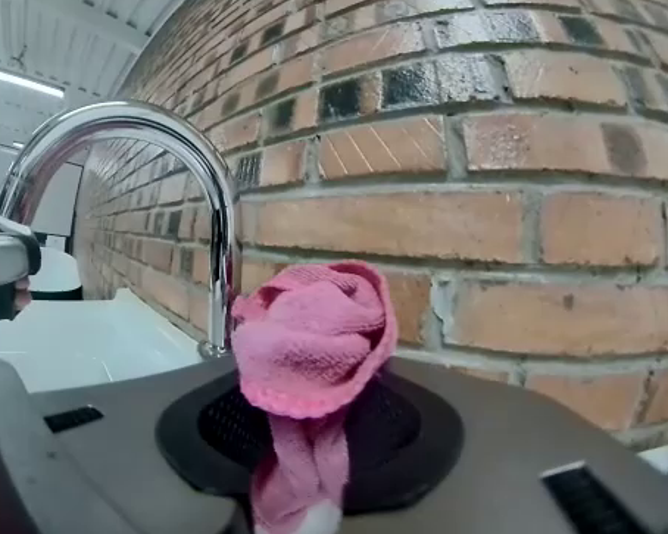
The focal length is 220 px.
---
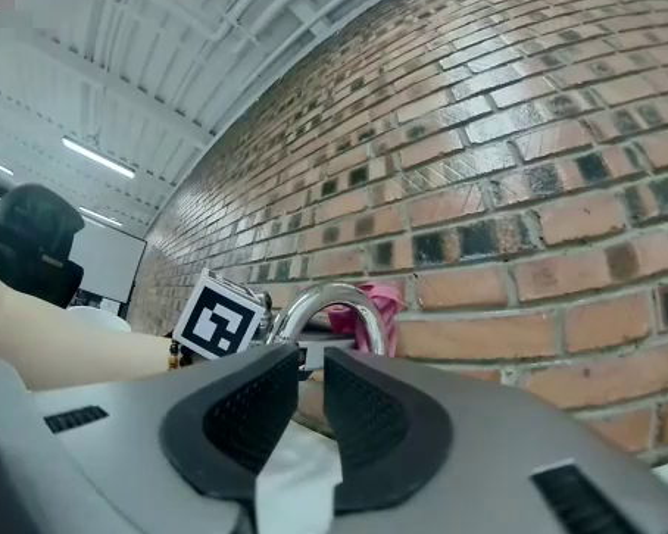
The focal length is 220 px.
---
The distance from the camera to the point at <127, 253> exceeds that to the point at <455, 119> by 181.1 centimeters.
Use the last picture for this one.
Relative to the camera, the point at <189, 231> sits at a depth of 115.8 centimeters.
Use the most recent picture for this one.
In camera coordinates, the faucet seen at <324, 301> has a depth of 19.0 centimeters.
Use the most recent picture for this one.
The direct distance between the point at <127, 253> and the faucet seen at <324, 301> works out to 323.7 centimeters.
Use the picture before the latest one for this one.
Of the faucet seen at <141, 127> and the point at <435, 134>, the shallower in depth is the faucet seen at <141, 127>.
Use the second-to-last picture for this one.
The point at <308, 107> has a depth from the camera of 19.5 centimeters.
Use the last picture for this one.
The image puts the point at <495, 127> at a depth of 27.4 centimeters.
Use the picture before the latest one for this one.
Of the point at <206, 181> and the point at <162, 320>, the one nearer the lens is the point at <206, 181>.
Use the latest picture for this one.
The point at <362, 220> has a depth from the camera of 39.5 centimeters.
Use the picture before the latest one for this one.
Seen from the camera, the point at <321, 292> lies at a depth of 8.8 centimeters.
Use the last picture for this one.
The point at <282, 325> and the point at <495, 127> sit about 41.2 centimeters from each other.
